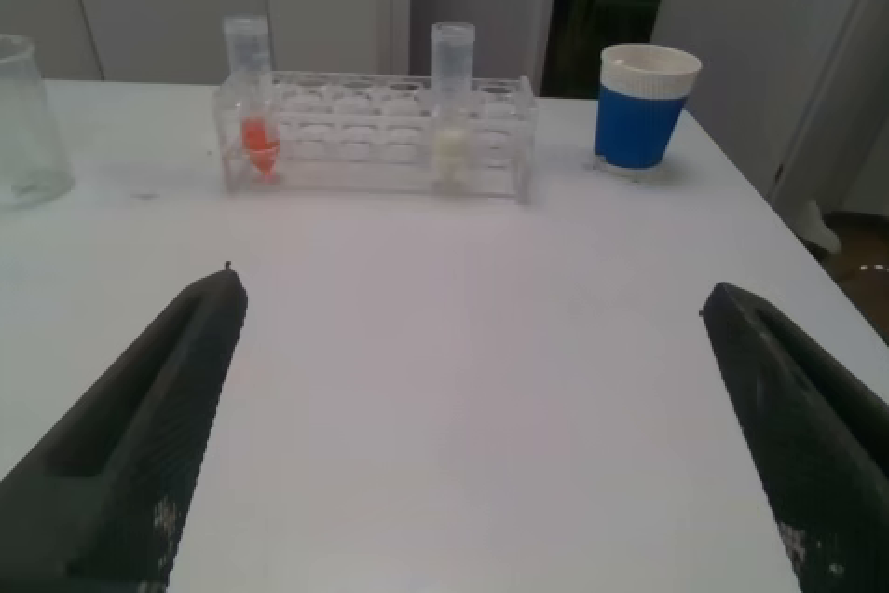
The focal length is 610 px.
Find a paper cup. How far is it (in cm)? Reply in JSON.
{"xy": [649, 73], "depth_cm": 45.6}
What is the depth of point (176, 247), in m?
0.415
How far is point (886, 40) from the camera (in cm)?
142.0
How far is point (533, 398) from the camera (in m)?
0.313
